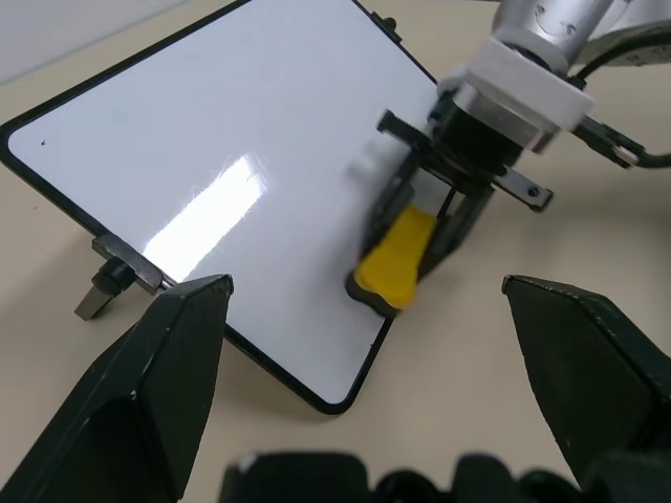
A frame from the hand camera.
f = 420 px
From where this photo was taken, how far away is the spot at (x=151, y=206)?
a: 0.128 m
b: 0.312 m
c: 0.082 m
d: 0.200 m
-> d
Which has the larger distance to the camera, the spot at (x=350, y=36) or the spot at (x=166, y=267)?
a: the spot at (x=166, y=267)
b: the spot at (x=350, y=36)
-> b
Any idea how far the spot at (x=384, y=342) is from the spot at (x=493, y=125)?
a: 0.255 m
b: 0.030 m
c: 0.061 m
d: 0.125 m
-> d
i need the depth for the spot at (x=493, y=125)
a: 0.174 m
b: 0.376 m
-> a
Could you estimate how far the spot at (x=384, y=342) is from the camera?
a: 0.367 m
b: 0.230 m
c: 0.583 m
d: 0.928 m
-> b
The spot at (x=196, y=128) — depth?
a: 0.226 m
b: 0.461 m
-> a
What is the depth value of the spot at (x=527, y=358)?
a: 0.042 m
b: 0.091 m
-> b
